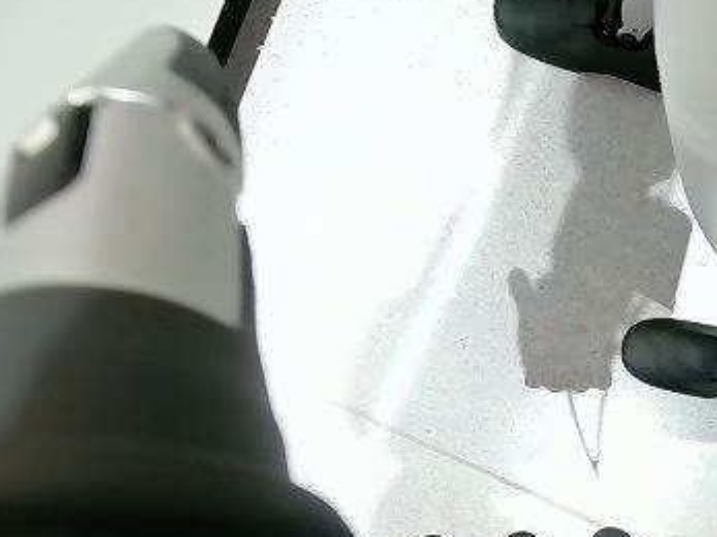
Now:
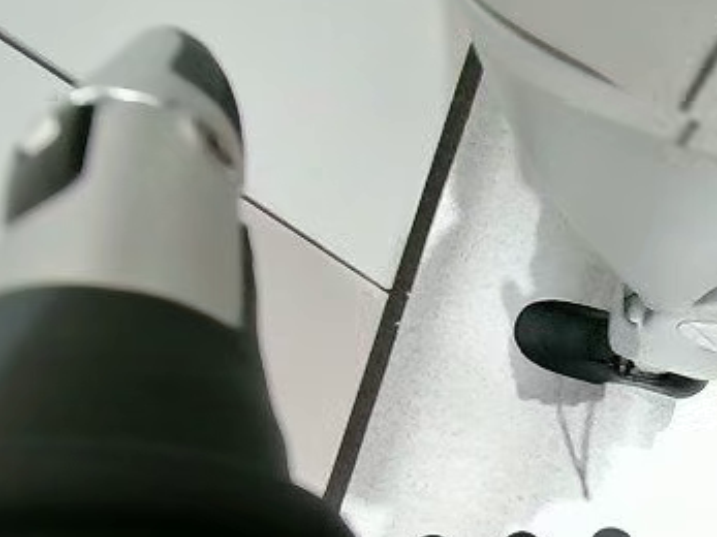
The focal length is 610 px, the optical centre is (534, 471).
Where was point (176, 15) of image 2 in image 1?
out of view
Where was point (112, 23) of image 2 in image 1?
out of view
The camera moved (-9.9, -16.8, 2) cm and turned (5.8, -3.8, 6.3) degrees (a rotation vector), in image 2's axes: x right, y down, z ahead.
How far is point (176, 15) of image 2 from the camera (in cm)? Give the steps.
Same point in image 1: out of view, so can't triangulate
Estimated depth ≈ 23.1 cm
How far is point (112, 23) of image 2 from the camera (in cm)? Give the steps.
Same point in image 1: out of view, so can't triangulate
Estimated depth ≈ 21.0 cm
